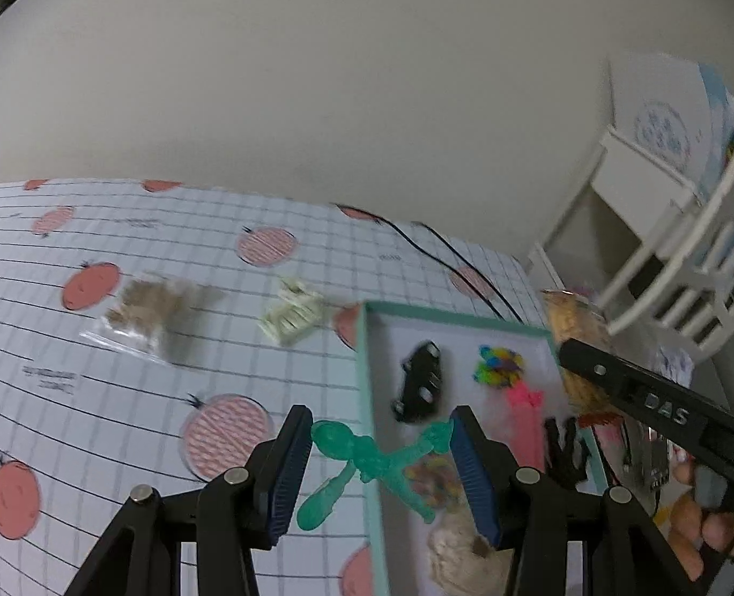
point (x=508, y=340) depth (from camera) (inches) = 13.4
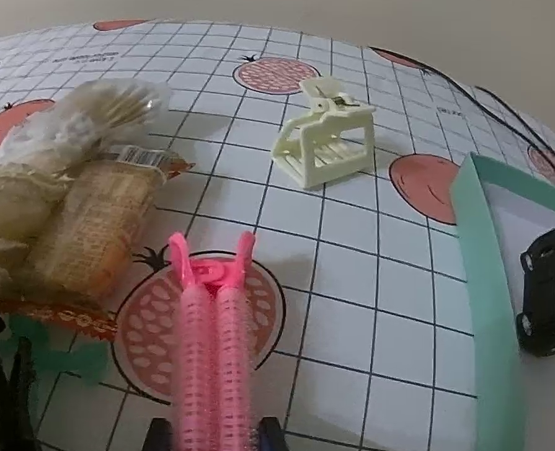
point (x=226, y=388) depth (from camera) (inches) = 4.3
